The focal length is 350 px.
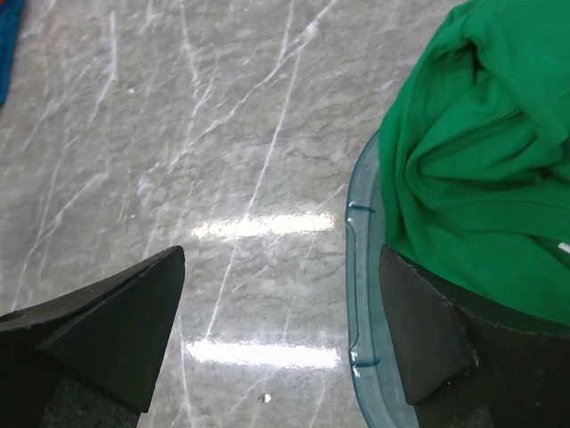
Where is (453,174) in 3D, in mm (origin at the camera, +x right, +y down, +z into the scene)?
(104, -25, 225)

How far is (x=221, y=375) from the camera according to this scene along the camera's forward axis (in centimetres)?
33.8

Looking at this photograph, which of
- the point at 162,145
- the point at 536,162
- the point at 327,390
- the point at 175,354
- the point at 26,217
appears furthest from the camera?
the point at 26,217

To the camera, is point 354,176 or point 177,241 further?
point 177,241

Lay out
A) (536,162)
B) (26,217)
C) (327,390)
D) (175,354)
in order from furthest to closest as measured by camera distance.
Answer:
(26,217)
(175,354)
(327,390)
(536,162)

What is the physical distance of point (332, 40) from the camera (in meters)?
0.35

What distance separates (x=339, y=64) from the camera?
34.2cm

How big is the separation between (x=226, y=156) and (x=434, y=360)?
0.32 meters

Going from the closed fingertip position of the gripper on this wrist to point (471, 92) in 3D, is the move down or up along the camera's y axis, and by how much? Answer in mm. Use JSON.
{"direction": "up", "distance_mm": 87}

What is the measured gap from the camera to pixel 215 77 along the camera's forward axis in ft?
1.28

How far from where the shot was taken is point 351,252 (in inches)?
9.21

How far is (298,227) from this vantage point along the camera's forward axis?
1.090 ft

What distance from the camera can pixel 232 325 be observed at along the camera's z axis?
0.34m

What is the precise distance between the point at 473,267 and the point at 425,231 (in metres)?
0.04

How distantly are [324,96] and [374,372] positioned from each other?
24.8 cm

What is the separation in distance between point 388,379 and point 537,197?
146 mm

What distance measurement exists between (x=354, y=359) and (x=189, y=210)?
0.776 feet

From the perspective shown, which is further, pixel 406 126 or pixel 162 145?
pixel 162 145

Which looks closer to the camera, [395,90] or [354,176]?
[354,176]

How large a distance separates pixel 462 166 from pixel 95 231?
1.312 ft

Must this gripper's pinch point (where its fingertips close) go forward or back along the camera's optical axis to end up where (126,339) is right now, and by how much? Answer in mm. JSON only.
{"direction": "back", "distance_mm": 51}

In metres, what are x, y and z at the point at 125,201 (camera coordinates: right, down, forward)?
(-0.196, -0.012, 0.409)

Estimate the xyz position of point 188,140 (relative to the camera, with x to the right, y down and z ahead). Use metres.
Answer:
(-0.116, -0.080, 0.390)

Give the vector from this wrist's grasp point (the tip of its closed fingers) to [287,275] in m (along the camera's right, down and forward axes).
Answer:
(0.001, 0.040, 0.180)

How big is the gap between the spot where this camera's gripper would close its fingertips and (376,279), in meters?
0.10

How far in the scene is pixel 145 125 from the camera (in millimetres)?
414

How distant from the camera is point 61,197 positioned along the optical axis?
0.45 meters
